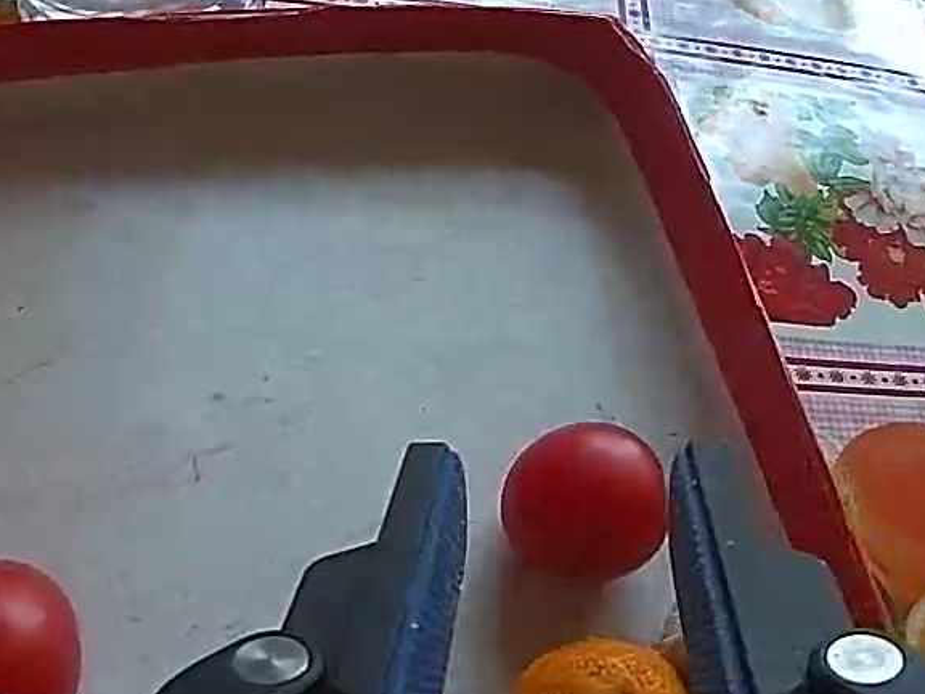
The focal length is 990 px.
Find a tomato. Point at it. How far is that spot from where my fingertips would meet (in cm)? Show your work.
Where the fingertips would meet: pixel (559, 474), depth ≈ 13.1 cm
Tomato: pixel (580, 508), depth ≈ 18.4 cm
Ahead = object depth - fingertip depth = 18.4 - 13.1 = 5.3 cm
Right of the fingertips ≈ 0.4 cm
Down from the fingertips ≈ 2.1 cm
Total distance = √(ahead² + right² + down²) = √(5.3² + 0.4² + 2.1²) = 5.7 cm
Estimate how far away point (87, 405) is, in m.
0.20
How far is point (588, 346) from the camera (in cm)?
23.4
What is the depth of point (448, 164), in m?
0.26
